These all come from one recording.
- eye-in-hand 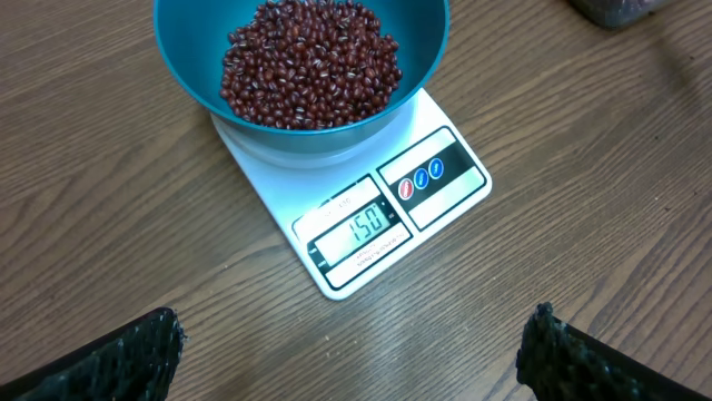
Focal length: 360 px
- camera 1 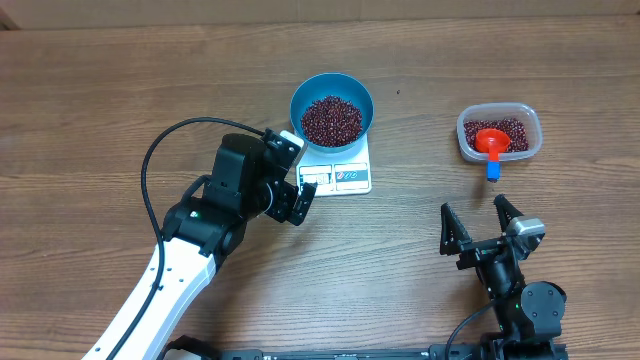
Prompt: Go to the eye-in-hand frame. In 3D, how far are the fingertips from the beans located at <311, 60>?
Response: 7.6 inches, roughly.

